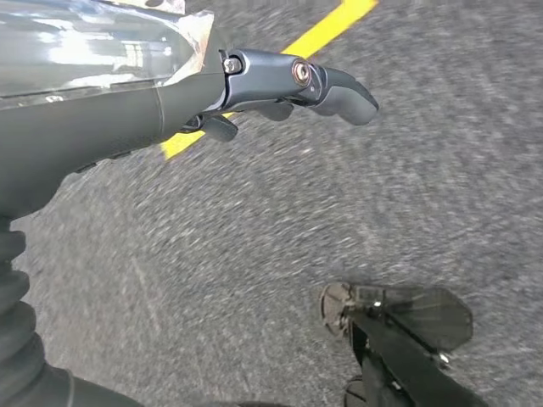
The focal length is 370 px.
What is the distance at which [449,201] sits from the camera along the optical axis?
0.45 m

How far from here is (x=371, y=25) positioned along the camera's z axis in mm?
504

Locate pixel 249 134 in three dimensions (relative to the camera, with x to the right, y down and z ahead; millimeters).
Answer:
(-36, -111, 592)

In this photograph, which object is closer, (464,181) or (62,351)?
(464,181)

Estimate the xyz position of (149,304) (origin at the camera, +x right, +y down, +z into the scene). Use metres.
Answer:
(-0.226, 0.189, 0.683)

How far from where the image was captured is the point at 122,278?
0.72m

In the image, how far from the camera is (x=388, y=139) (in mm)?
489

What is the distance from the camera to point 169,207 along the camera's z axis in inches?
26.17

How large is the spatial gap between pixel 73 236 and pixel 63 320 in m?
0.19

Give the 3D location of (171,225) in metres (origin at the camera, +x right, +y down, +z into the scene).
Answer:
(-0.178, 0.039, 0.661)

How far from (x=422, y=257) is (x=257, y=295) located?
0.26 metres

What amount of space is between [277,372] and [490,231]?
0.36 meters

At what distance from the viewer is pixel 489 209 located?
0.43 m

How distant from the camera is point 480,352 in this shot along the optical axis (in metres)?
0.43

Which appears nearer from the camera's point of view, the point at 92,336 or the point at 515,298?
the point at 515,298

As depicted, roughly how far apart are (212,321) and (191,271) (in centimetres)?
9.3

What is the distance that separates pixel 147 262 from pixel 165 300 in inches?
3.17

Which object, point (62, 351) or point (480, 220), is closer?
point (480, 220)

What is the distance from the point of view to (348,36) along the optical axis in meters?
0.52

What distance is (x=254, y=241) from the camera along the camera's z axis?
58.1cm

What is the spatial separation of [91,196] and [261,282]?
1.399ft
